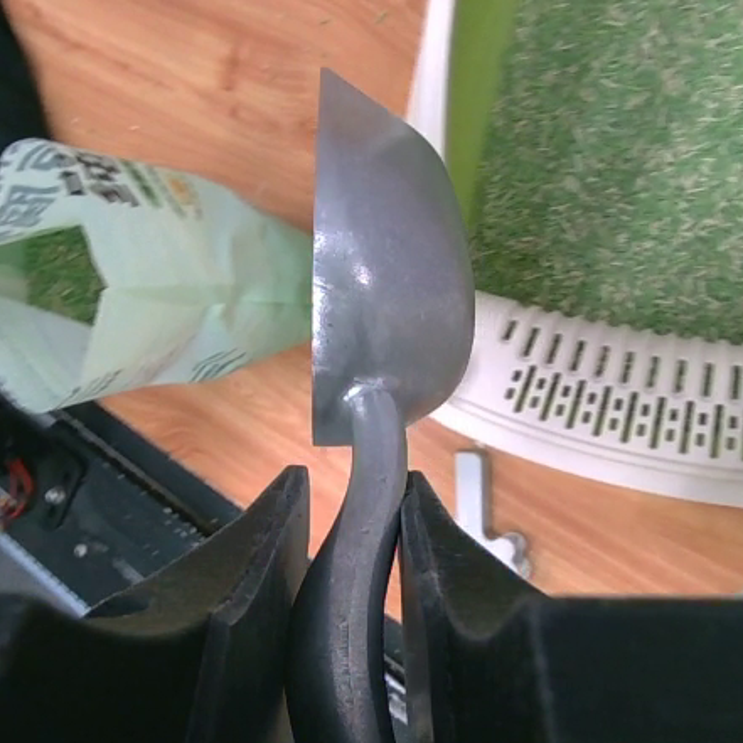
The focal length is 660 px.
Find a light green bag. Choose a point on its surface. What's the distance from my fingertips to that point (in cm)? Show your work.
Where the fingertips would meet: pixel (353, 486), depth ≈ 14.9 cm
Light green bag: pixel (105, 277), depth ≈ 26.6 cm
Ahead = object depth − fingertip depth = 26.6 − 14.9 = 11.7 cm
Right of the fingertips ≈ -10.6 cm
Down from the fingertips ≈ -7.0 cm
Distance = √(ahead² + right² + down²) = √(11.7² + (-10.6)² + (-7.0)²) = 17.3 cm
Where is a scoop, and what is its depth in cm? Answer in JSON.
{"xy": [393, 277], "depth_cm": 14.4}
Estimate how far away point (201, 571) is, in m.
0.09
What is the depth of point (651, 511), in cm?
39.8
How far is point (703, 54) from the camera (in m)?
0.37
